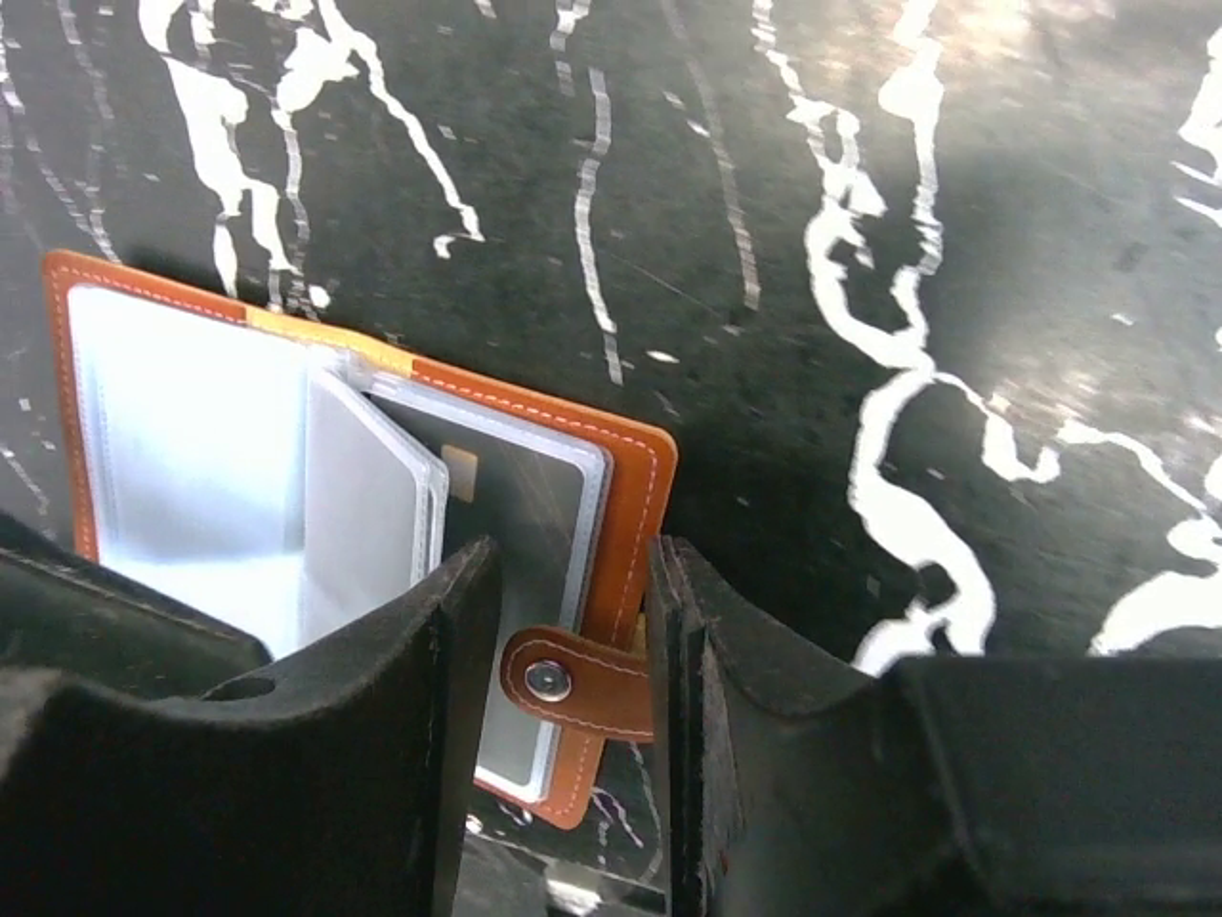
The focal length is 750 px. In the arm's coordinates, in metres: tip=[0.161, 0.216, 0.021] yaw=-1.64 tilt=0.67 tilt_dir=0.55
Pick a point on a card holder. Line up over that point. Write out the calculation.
Card holder: pixel (249, 434)
Spot straight below the gripper: (579, 543)
Offset right in the image: about -0.082 m
Offset up in the image: about 0.012 m
Image right, in the arm's axes = (cos(yaw), sin(yaw)) = (cos(-1.64), sin(-1.64)) = (-0.069, -0.998)
Image up, in the arm's axes = (-sin(yaw), cos(yaw)) = (0.998, -0.069)
Move = offset right * image right + offset up * image up = -0.082 * (-0.069, -0.998) + 0.012 * (0.998, -0.069) = (0.018, 0.081) m
New position = tip + move = (0.161, 0.216) + (0.018, 0.081) = (0.179, 0.297) m
Distance to move = sqrt(0.018^2 + 0.081^2) = 0.083 m
Lined up before the move (within 0.02 m)? 0.083 >= 0.02, so no
